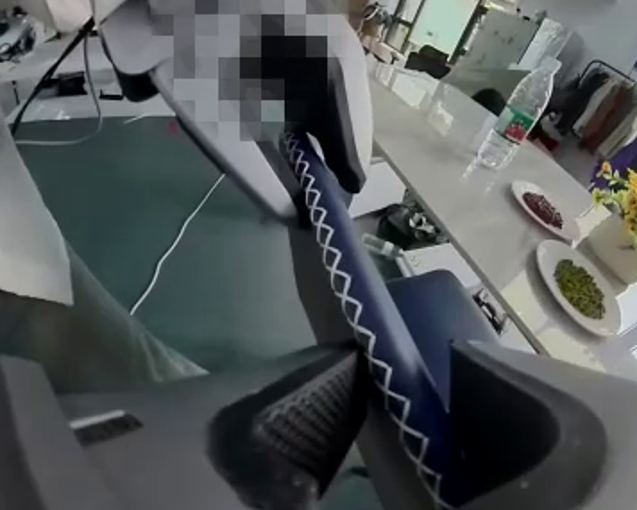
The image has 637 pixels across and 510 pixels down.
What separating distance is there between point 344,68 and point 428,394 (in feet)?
0.509

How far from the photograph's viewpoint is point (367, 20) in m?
4.988

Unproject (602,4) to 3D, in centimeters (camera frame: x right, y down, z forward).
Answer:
(290.3, -274.7, 102.0)

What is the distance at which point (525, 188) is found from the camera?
372mm

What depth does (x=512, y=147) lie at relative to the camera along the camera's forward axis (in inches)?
14.13

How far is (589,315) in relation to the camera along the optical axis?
206mm

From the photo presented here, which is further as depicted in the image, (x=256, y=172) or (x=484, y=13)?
(x=484, y=13)

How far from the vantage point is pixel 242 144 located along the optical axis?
0.117 metres

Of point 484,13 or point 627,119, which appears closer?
point 627,119

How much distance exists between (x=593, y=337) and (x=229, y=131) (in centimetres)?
38.2

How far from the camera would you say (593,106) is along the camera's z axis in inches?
55.29

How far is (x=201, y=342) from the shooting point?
34.73 inches

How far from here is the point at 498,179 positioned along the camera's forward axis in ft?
1.263

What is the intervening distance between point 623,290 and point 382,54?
6.258 m

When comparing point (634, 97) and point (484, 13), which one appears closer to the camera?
point (634, 97)

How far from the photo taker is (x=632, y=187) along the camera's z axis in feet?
0.698

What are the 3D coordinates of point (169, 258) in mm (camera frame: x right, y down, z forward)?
(-560, 26, 1024)

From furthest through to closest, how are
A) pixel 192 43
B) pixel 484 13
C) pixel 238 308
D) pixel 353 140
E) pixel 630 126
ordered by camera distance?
pixel 484 13 → pixel 630 126 → pixel 238 308 → pixel 353 140 → pixel 192 43

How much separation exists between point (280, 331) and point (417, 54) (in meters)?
2.872

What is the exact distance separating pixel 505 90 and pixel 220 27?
3.422 m

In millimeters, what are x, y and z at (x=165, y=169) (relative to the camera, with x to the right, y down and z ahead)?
(-774, -388, 1291)

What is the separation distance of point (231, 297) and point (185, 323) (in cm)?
17.6

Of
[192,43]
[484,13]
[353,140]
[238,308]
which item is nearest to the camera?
[192,43]
